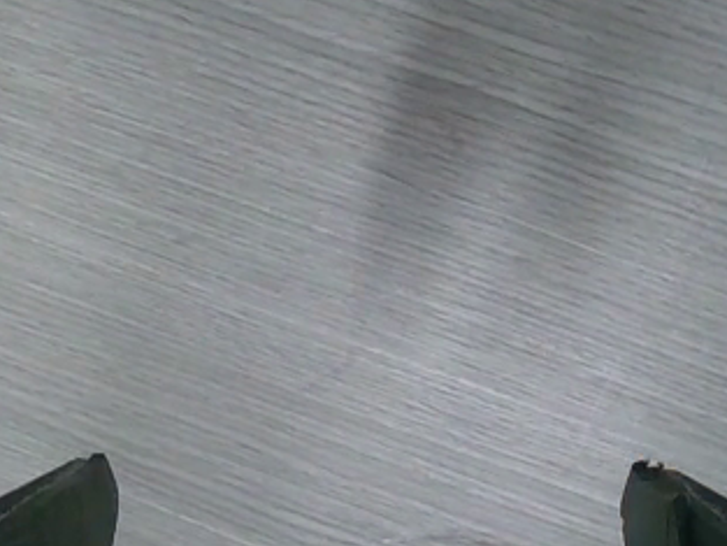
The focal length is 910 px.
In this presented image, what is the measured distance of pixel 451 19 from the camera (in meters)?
0.256

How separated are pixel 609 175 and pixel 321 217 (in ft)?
0.278

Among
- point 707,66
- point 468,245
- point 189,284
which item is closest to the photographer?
point 707,66

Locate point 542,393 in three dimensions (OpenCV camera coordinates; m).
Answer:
(0.056, 0.038, 0.279)

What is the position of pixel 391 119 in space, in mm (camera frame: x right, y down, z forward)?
(8, -43, 266)

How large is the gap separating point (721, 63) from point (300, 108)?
4.57 inches

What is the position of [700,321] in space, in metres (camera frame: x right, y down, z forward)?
(0.099, 0.014, 0.264)

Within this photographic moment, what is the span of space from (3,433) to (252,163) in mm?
136

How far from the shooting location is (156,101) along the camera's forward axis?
27.7cm

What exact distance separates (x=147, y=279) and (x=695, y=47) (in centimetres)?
17.5

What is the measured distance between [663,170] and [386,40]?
0.085m

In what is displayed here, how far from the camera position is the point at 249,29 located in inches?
10.50

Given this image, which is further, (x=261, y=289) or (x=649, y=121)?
(x=261, y=289)

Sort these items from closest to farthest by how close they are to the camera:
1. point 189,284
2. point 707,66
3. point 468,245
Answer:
point 707,66 → point 468,245 → point 189,284

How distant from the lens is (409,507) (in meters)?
0.298

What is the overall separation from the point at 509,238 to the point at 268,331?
82 millimetres

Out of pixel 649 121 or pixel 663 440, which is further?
pixel 663 440

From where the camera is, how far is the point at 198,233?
0.286m

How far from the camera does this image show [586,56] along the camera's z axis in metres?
0.252

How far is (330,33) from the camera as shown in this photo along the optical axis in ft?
0.862

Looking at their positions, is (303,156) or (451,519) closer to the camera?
(303,156)

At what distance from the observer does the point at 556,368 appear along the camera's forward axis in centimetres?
27.6

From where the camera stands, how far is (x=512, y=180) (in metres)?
0.264
